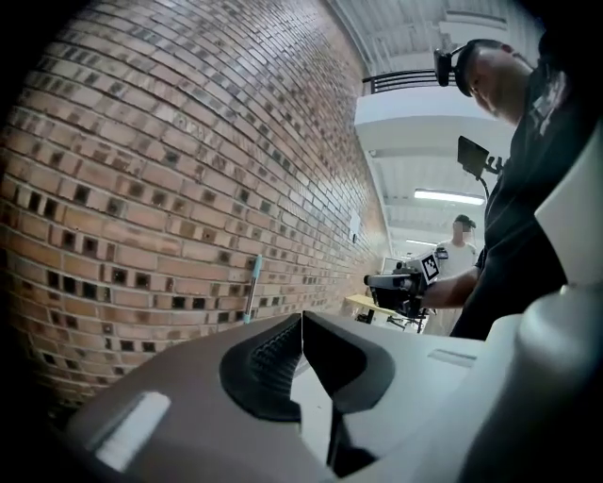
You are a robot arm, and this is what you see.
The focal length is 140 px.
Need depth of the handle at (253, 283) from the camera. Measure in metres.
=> Approximately 0.561 metres.
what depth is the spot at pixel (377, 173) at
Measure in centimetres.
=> About 231.2 centimetres from the camera.
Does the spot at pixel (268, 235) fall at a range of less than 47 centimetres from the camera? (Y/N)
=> N
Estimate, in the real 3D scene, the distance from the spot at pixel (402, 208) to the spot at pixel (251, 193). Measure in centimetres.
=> roughly 406.5 centimetres
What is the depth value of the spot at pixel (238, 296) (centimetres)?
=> About 53.5 centimetres.
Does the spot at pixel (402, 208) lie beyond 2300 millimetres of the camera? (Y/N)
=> Y
